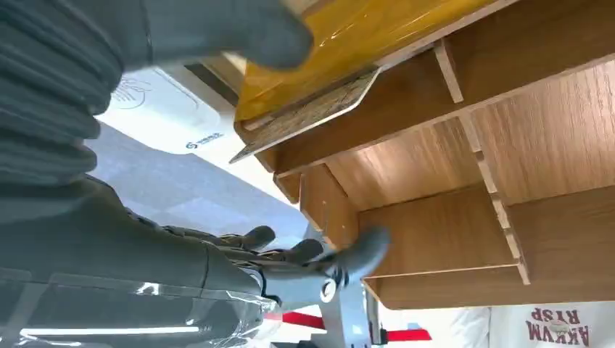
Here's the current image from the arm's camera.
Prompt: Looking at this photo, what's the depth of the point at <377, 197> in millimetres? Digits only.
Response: 248

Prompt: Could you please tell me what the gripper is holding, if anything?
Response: Nothing, as far as can be seen

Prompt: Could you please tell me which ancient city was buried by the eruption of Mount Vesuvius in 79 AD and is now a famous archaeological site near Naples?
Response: Pompeii

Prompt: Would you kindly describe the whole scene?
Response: Dark grey, robotic-looking fingers reach in from the left, near a brown wooden piece divided into compartments. A shiny amber-yellow surface is at the top, and a white panel with a printed hand symbol sits behind the fingers. Red strips and white material with upside-down red lettering are visible along the bottom.

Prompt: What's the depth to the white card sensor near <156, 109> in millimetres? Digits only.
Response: 219

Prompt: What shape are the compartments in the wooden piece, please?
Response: The compartments look rectangular, with straight sides.

